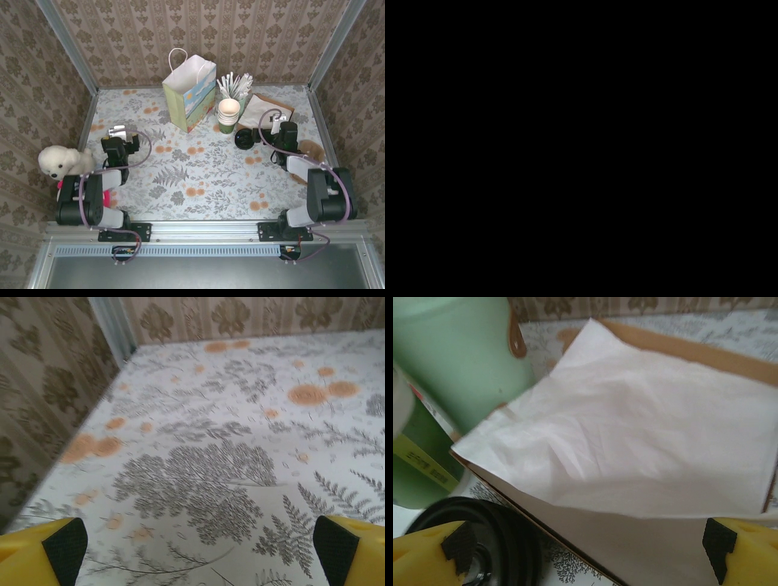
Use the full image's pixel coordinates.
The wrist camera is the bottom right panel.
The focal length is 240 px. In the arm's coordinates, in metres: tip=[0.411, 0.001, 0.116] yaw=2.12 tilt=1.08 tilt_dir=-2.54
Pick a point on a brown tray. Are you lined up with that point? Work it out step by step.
Brown tray: at (706, 354)
Going straight down, the gripper lands at: (599, 558)
Gap right in the picture ~ 0.111 m
Gap up in the picture ~ 0.172 m
Picture right, in the arm's axes = (cos(yaw), sin(yaw)) = (cos(2.12), sin(2.12)) = (-0.522, 0.853)
Picture up, in the arm's axes = (-sin(yaw), cos(yaw)) = (-0.853, -0.522)
Move = gap right * picture right + gap up * picture up = 0.111 * (-0.522, 0.853) + 0.172 * (-0.853, -0.522) = (-0.205, 0.005) m
Target = tip + move = (0.411, 0.001) + (-0.205, 0.005) = (0.206, 0.006) m
Distance to move = sqrt((-0.205)**2 + 0.005**2) = 0.205 m
Lined up (within 0.02 m)? 0.205 >= 0.02, so no
